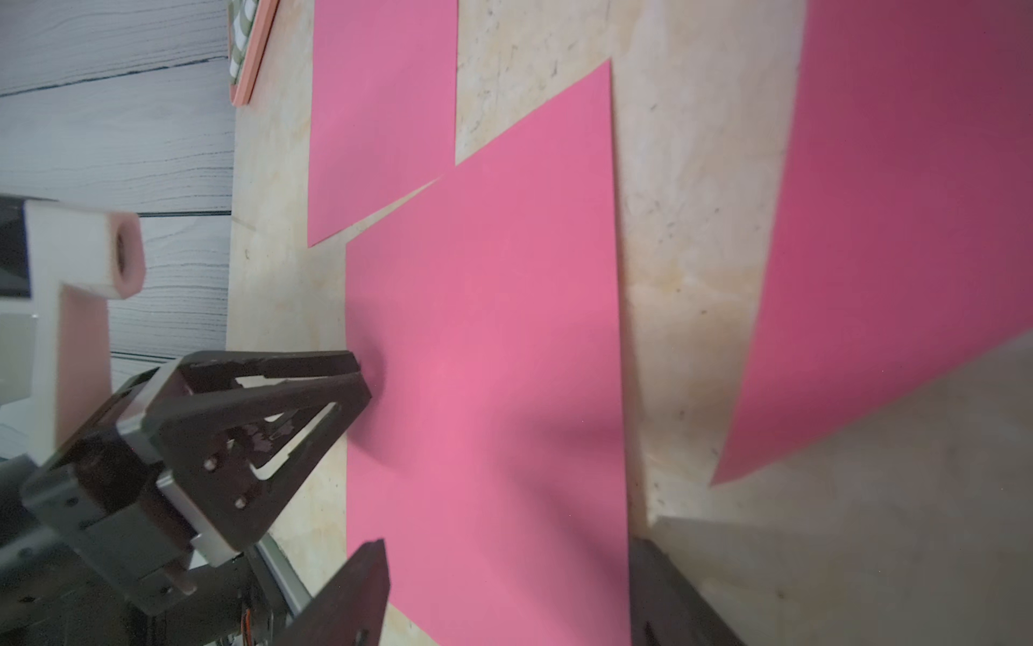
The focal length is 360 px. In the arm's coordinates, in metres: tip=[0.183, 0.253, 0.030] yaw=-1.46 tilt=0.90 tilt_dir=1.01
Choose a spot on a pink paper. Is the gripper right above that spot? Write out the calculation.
Pink paper: at (486, 440)
Going straight down, the gripper lands at: (562, 522)
Offset right in the picture ≈ -0.034 m
Offset up in the picture ≈ 0.019 m
Picture right, in the arm's axes = (cos(yaw), sin(yaw)) = (cos(-1.46), sin(-1.46)) = (0.111, -0.994)
Picture up, in the arm's axes = (-sin(yaw), cos(yaw)) = (0.994, 0.111)
Move = offset right × picture right + offset up × picture up = -0.034 × (0.111, -0.994) + 0.019 × (0.994, 0.111) = (0.015, 0.036) m
Target = tip + move = (0.183, 0.253) + (0.015, 0.036) = (0.198, 0.289) m
Distance to move = √(0.015² + 0.036²) = 0.039 m
Lined up (within 0.02 m)? 0.039 ≥ 0.02, so no
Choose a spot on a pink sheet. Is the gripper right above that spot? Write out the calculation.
Pink sheet: at (382, 144)
Going straight down, the gripper lands at: (562, 522)
Offset right in the picture ≈ -0.117 m
Offset up in the picture ≈ 0.156 m
Picture right, in the arm's axes = (cos(yaw), sin(yaw)) = (cos(-1.46), sin(-1.46)) = (0.111, -0.994)
Picture up, in the arm's axes = (-sin(yaw), cos(yaw)) = (0.994, 0.111)
Move = offset right × picture right + offset up × picture up = -0.117 × (0.111, -0.994) + 0.156 × (0.994, 0.111) = (0.142, 0.134) m
Target = tip + move = (0.183, 0.253) + (0.142, 0.134) = (0.325, 0.387) m
Distance to move = √(0.142² + 0.134²) = 0.195 m
Lined up (within 0.02 m)? 0.195 ≥ 0.02, so no
